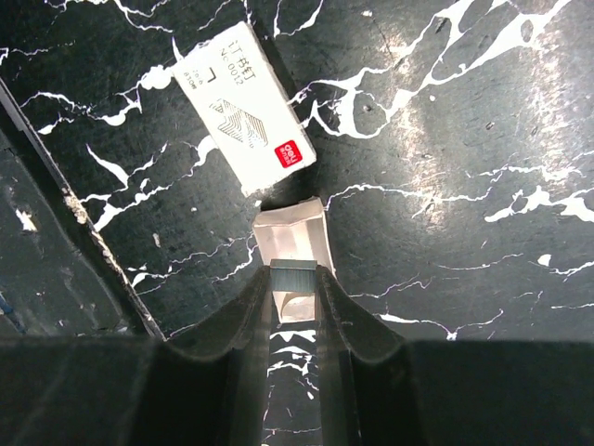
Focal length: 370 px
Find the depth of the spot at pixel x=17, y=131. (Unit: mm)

Approximately 162 mm.

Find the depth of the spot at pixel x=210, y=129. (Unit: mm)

Approximately 133 mm.

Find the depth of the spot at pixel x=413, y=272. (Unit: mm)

Approximately 172 mm.

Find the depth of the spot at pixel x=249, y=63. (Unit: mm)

Approximately 123 mm.

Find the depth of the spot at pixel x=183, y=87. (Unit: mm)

Approximately 128 mm.

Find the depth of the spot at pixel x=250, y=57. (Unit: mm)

Approximately 123 mm.

